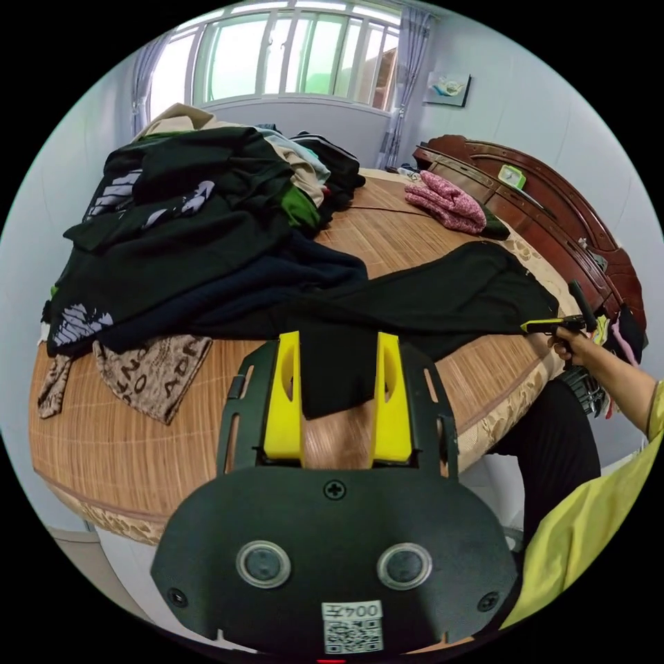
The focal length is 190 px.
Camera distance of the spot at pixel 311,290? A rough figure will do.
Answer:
From the viewpoint of this photo, the spot at pixel 311,290 is 31 cm away.
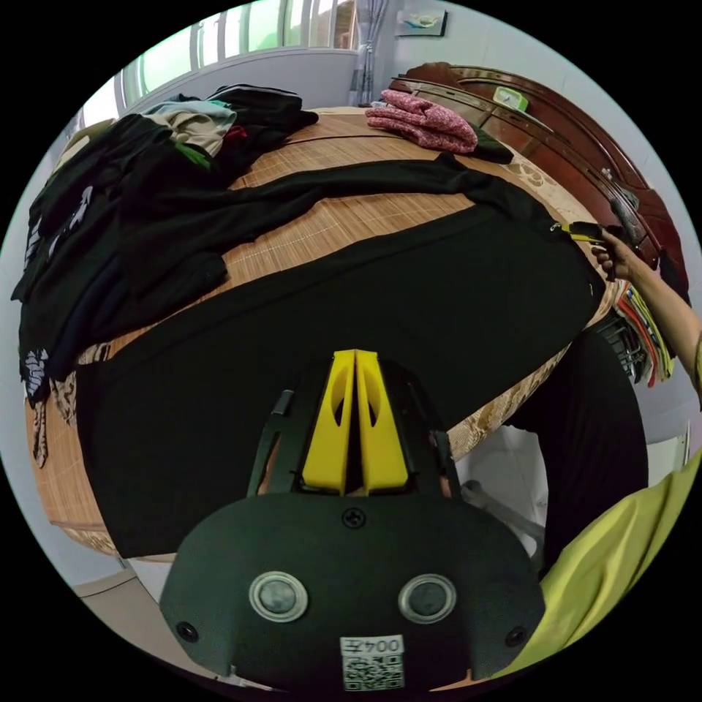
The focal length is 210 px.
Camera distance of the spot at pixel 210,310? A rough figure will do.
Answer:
From the viewpoint of this photo, the spot at pixel 210,310 is 18 cm away.
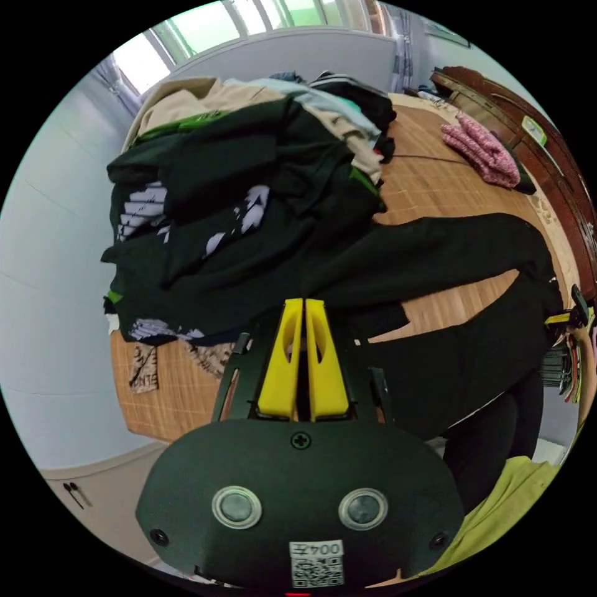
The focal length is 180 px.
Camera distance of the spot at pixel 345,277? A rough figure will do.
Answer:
From the viewpoint of this photo, the spot at pixel 345,277 is 28 cm away.
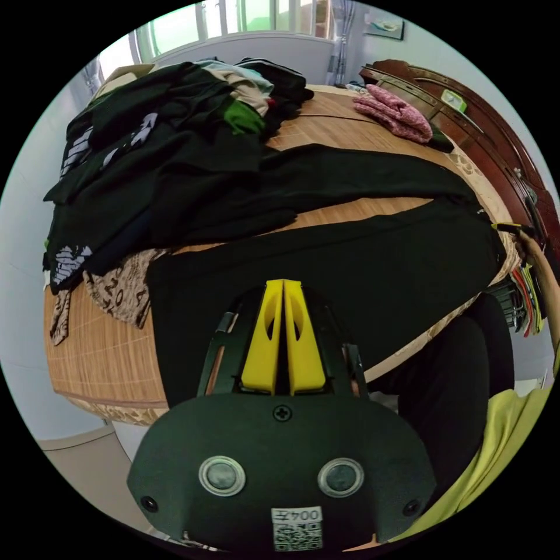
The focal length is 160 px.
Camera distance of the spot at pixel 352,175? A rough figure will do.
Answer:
From the viewpoint of this photo, the spot at pixel 352,175 is 28 cm away.
